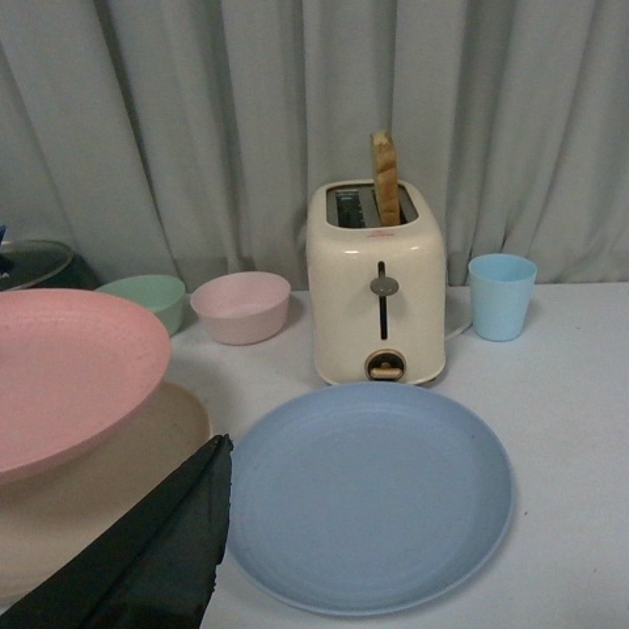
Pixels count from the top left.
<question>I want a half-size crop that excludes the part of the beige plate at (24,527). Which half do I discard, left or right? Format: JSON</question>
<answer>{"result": "left"}</answer>
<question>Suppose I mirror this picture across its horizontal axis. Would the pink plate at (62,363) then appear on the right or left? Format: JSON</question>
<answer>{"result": "left"}</answer>
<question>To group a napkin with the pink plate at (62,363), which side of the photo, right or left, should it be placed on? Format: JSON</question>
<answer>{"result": "left"}</answer>
